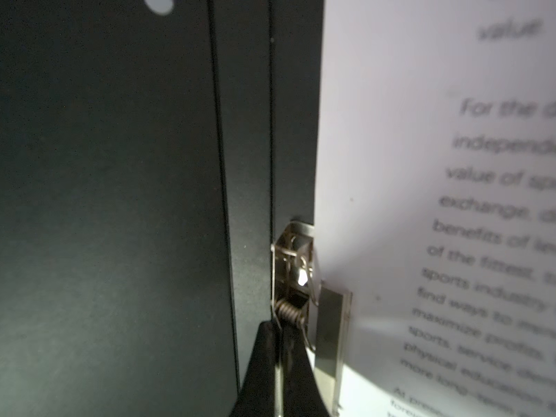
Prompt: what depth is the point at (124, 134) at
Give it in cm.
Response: Around 7.5 centimeters.

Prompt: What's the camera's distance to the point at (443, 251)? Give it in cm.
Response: The camera is 6.5 centimeters from the point at (443, 251).

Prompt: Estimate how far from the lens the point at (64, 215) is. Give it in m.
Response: About 0.076 meters.

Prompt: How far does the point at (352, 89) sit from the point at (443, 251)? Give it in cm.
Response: 4.9 centimeters

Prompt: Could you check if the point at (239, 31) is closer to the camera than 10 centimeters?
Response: Yes

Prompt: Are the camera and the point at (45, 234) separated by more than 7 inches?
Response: No

